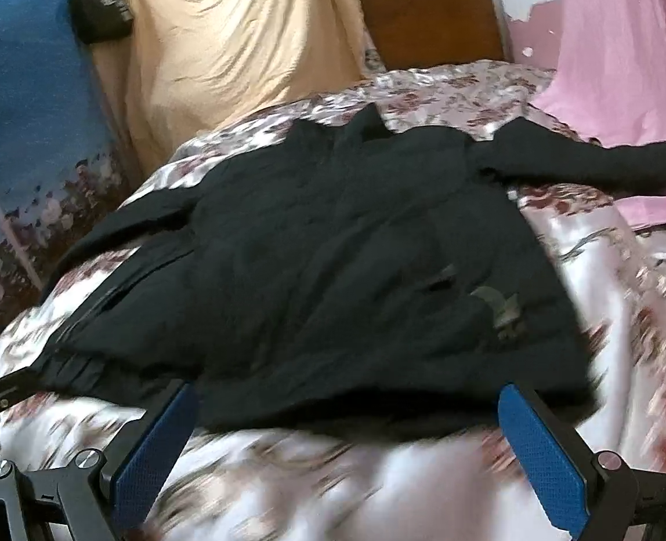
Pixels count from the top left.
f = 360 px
The photo places the surface at x=443, y=495 at a depth of 12.1 centimetres.
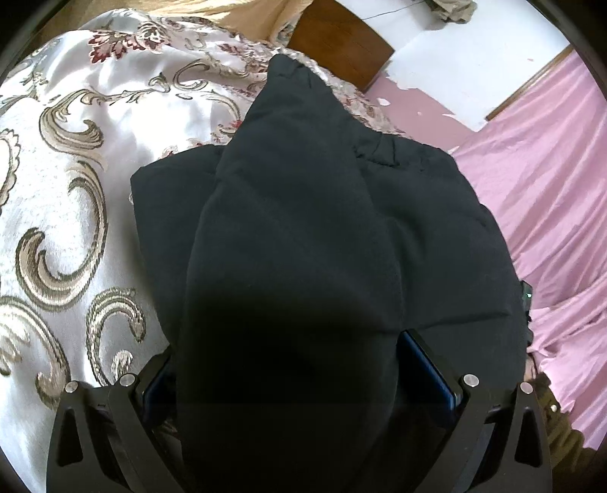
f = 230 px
The photo places the surface at x=432, y=118 at a depth of 97.8 centimetres.
